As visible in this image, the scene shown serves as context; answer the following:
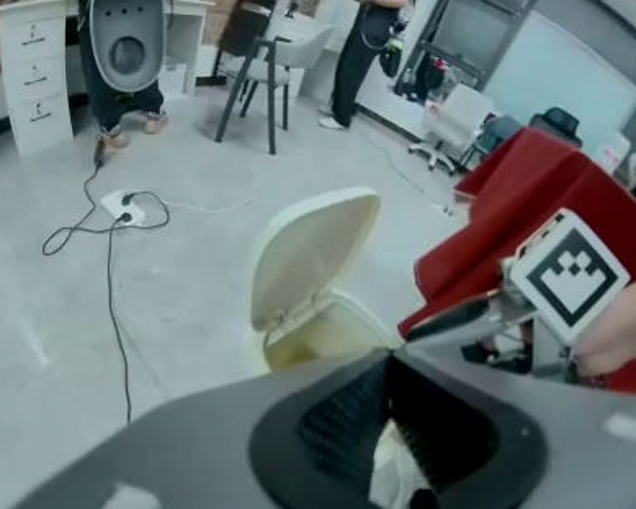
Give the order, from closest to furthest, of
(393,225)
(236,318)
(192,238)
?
1. (236,318)
2. (192,238)
3. (393,225)

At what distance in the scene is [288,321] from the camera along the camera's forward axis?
16.08 inches

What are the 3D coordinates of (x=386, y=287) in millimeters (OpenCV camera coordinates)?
(291, 145, 1039)

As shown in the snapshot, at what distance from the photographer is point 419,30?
197.4 centimetres

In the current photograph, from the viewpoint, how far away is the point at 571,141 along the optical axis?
1.20 m

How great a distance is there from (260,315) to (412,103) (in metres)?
2.93

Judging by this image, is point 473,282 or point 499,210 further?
point 473,282

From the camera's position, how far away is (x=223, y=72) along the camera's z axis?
202.0 centimetres

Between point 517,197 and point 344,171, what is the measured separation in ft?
4.81

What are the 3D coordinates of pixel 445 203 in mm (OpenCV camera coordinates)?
(984, -395, 1725)

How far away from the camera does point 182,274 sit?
0.85 meters

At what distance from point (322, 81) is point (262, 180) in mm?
2008

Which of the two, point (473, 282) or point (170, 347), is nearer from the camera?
point (473, 282)

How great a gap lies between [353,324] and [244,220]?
776 mm

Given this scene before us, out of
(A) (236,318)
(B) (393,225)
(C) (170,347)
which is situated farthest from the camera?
(B) (393,225)

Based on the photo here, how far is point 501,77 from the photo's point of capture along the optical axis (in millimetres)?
1838

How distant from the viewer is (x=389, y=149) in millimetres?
2139

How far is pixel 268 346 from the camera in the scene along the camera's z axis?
0.38m

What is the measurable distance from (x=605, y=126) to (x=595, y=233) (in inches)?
129.42

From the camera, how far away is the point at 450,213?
64.84 inches

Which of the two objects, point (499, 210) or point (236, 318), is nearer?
point (499, 210)

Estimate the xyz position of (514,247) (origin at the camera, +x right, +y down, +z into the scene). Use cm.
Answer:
(23.1, -0.4, 23.5)

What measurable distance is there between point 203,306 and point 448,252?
75.6 centimetres
